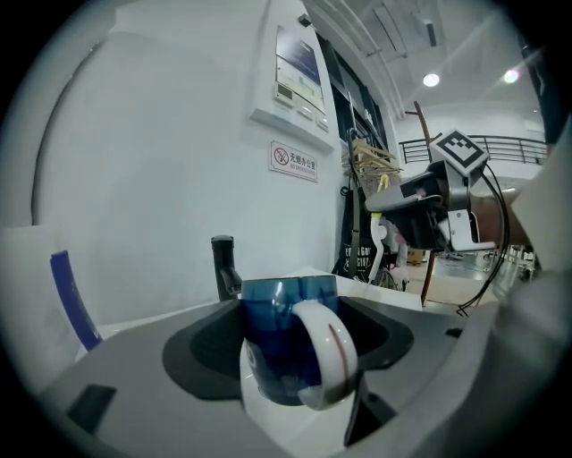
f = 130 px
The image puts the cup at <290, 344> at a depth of 3 inches.
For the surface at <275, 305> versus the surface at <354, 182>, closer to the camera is the surface at <275, 305>.
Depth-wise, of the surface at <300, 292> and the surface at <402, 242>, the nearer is the surface at <300, 292>.
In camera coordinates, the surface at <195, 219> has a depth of 11 inches.
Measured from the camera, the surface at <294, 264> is 20 inches away.
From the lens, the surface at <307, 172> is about 21 inches away.
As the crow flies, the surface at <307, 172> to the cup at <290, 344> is 22 inches.
